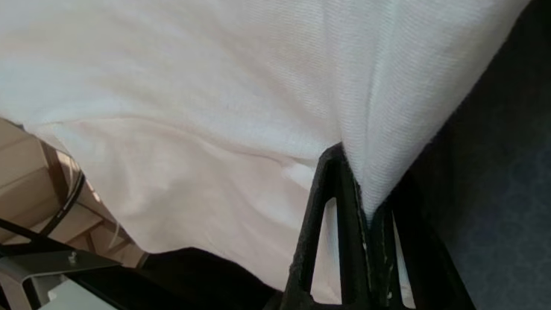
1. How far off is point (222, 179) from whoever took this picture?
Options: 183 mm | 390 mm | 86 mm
183 mm
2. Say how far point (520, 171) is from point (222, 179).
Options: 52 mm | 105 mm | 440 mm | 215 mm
105 mm
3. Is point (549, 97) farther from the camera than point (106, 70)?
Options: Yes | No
No
